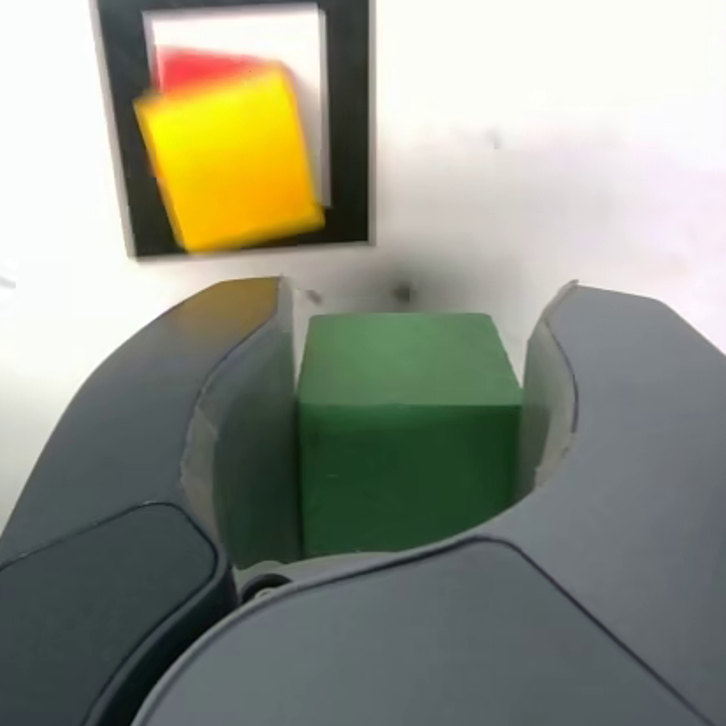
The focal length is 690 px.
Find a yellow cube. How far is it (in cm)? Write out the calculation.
Position in the image: (224, 143)
Edge pixels: (158, 179), (305, 144)
Span in the image = √((305 - 158)² + (179 - 144)²) = 151 px
True span ≈ 4.0 cm
Depth = focal length · true span / span in the image = 690 · 4.0 / 151 = 18.3 cm
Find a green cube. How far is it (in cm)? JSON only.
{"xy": [405, 470], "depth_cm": 11.7}
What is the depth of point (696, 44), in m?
0.256
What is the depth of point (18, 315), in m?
0.279
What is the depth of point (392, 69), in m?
0.251
